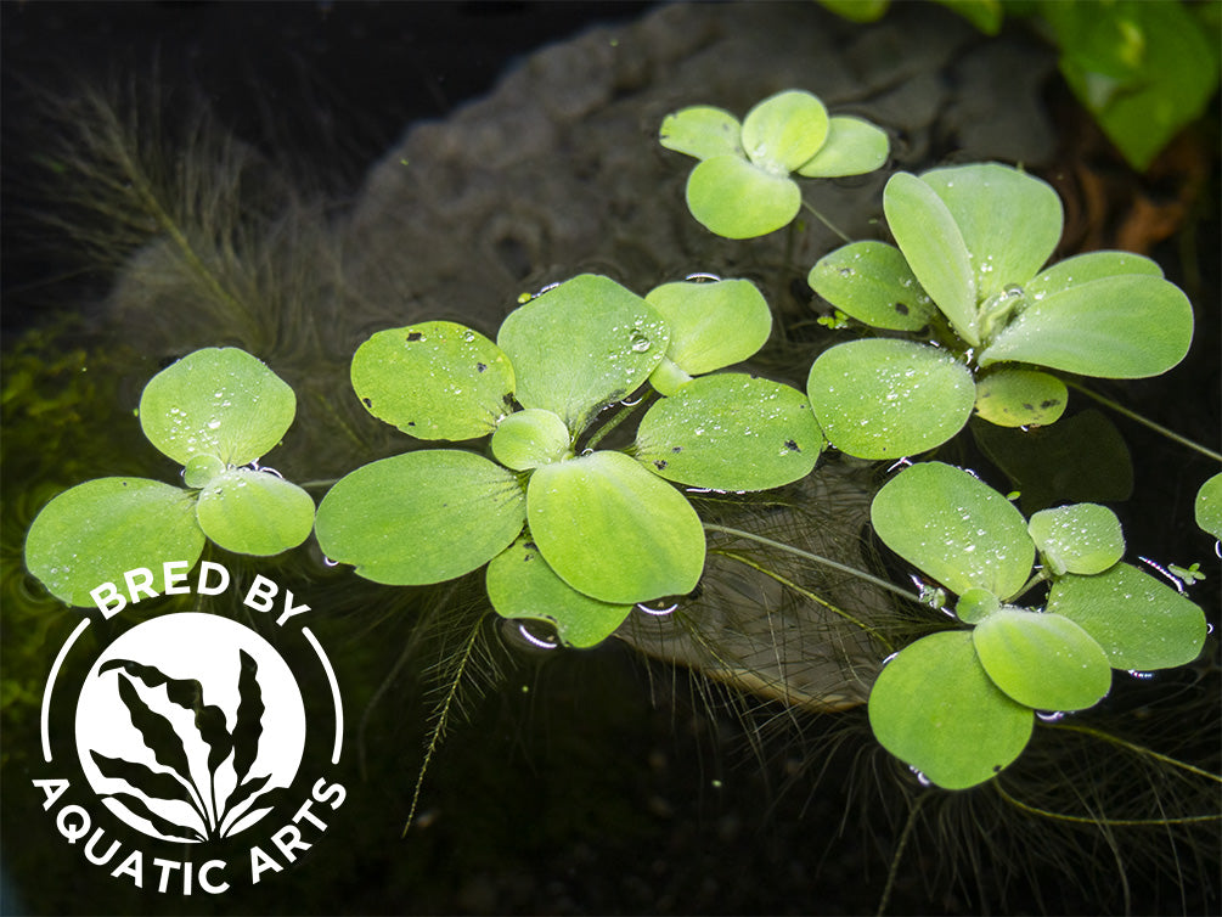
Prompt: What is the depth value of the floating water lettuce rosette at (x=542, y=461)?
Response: about 0.151 m

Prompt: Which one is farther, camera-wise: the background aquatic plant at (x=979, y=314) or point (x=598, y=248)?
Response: point (x=598, y=248)

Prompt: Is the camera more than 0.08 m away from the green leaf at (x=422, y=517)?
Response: yes

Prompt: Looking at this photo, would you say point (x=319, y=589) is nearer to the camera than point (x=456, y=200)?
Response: yes

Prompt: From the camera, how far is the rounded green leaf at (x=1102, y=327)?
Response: about 0.162 m

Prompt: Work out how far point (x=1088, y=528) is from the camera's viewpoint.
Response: about 0.153 m

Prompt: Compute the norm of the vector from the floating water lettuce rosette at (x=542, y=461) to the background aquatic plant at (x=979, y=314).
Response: about 0.063 m

